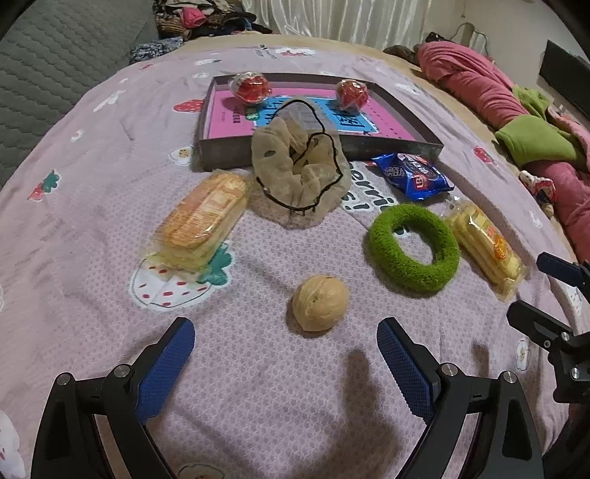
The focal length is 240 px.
**Question:** What's the camera depth reading for the dark tray near (385,146)? (Unit: millimetres) Format: JSON
**Answer:** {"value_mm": 247}

**Question:** Tell me which of the biscuit pack near (202,219) and the beige scrunchie near (300,169) sits nearer to the lens. Format: JSON
**Answer:** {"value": "biscuit pack"}

**Question:** What's the distance between the walnut near (320,306) and the biscuit pack near (202,219)? (Unit: millimetres) Format: JSON
**Answer:** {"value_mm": 91}

**Question:** need distance the dark tray near (385,146) to the beige scrunchie near (300,169)
(Unit: millimetres) Format: JSON
**Answer:** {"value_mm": 125}

